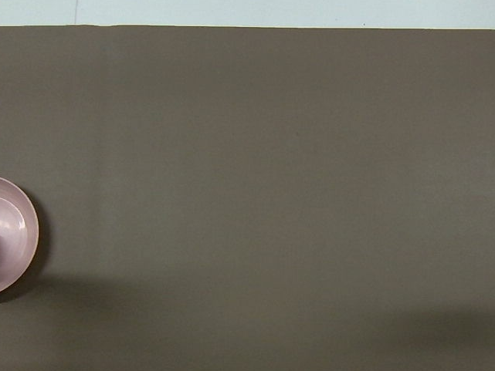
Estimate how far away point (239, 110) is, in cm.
90.7
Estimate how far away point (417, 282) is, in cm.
87.8
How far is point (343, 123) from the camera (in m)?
0.91
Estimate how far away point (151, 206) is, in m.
0.89
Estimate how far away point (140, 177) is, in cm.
88.9
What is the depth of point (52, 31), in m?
0.93
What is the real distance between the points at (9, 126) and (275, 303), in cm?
54.1
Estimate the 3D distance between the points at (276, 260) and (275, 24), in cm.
41.8
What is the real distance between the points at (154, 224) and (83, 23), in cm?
37.9
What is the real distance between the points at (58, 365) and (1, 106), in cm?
44.7
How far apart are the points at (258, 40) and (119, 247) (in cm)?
43.1
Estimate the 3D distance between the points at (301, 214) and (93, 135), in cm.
37.7
